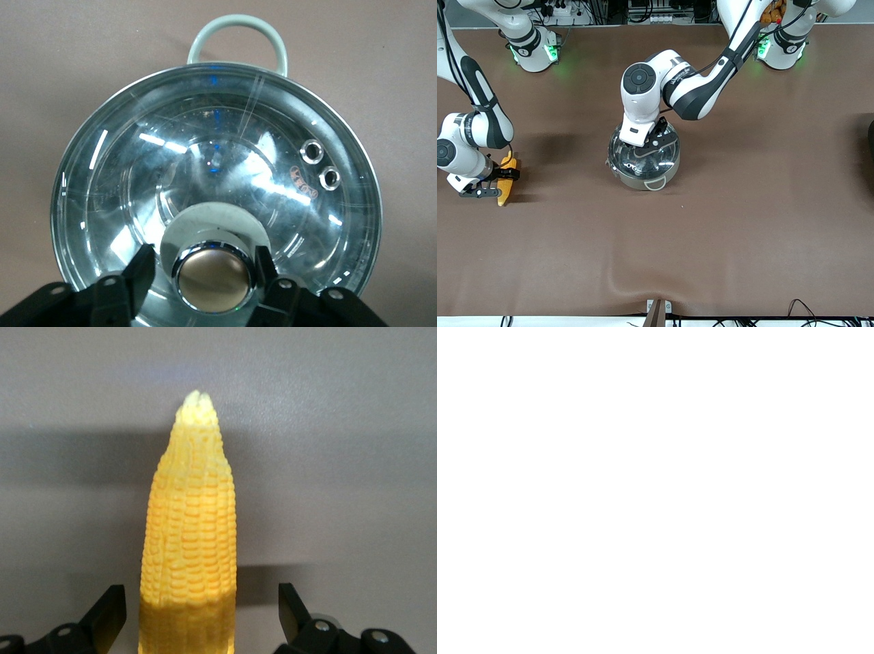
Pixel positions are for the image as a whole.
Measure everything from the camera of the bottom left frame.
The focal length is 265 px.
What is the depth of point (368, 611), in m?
0.167
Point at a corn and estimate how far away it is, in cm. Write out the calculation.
Location: (190, 552)
Endpoints: (146, 521), (236, 524)
Size in the image = √((236 − 146)² + (524 − 521)²) = 90 px
Real size ≈ 4.2 cm
Depth = focal length × real size ÷ size in the image = 265 × 4.2 ÷ 90 = 12.4 cm
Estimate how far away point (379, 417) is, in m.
0.139
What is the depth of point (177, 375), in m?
0.129
